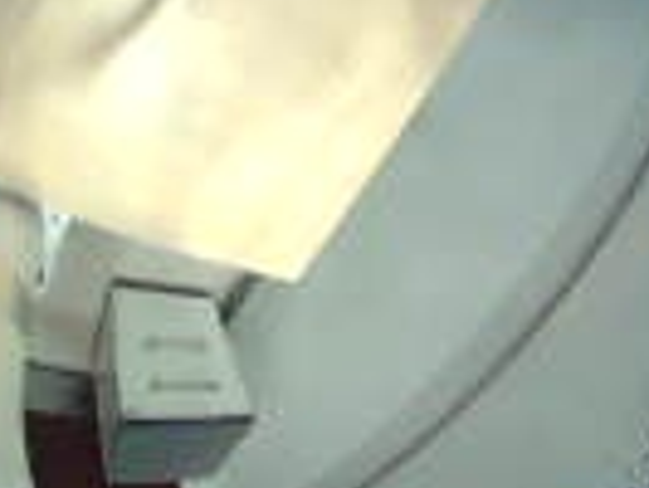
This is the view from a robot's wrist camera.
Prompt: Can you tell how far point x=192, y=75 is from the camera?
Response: 27.7 cm

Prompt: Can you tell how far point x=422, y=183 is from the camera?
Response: 89.9 cm

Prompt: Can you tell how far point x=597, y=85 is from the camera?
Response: 60.8 cm

